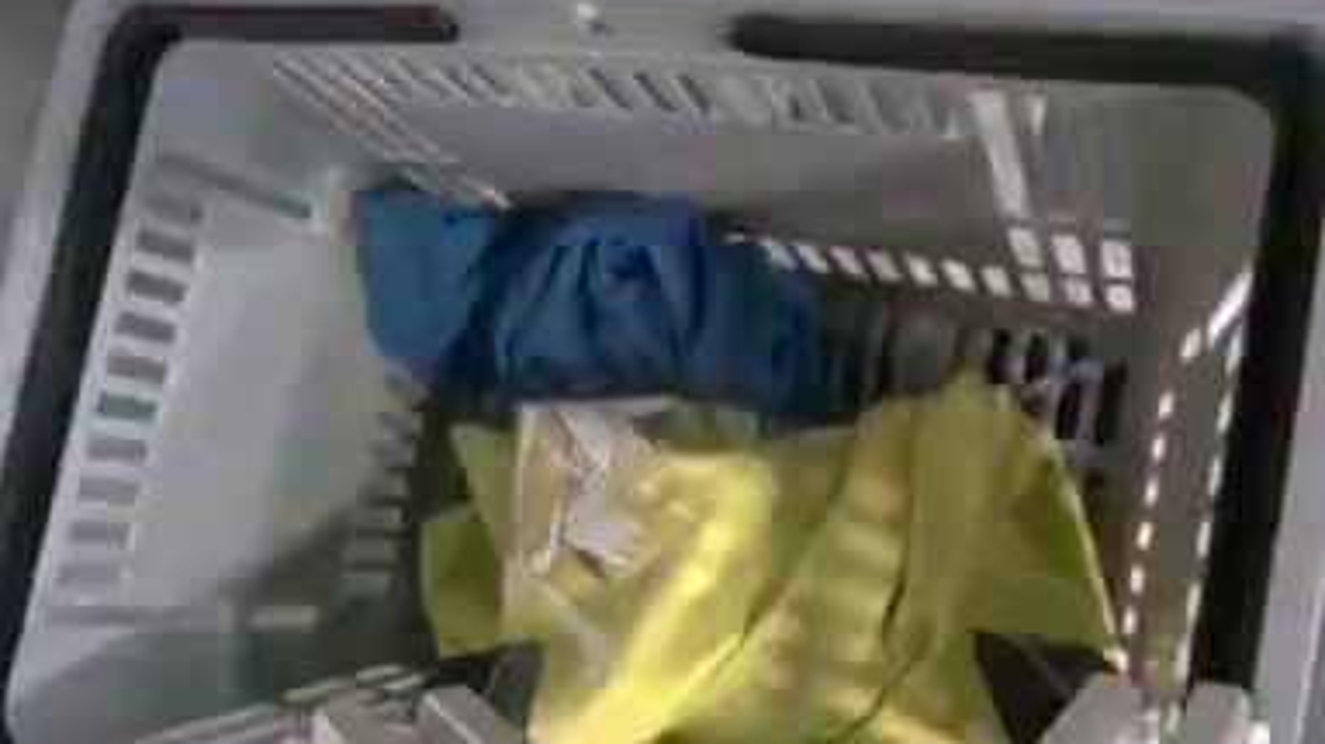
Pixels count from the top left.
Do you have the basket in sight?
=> Yes.
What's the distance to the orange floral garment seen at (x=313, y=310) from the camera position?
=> I can't spot any orange floral garment.
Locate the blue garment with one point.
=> (x=593, y=302)
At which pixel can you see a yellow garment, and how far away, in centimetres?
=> (x=787, y=579), 44.4 cm
